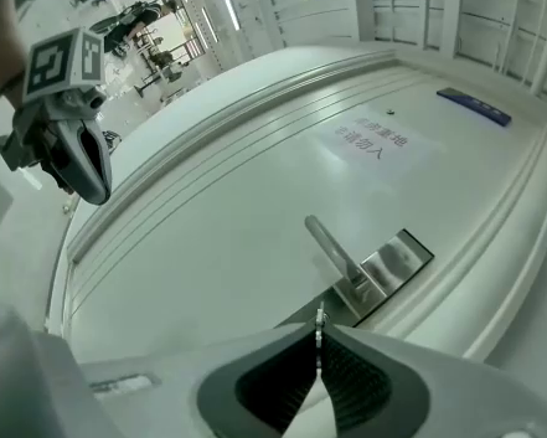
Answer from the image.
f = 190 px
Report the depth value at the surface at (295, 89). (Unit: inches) 28.5in.
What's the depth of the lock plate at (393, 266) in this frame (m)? 0.236m.
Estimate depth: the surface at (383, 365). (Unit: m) 0.050m.
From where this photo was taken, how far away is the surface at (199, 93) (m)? 1.358m.
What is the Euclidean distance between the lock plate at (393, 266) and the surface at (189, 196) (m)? 0.563m.
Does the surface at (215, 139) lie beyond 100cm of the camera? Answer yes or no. No.
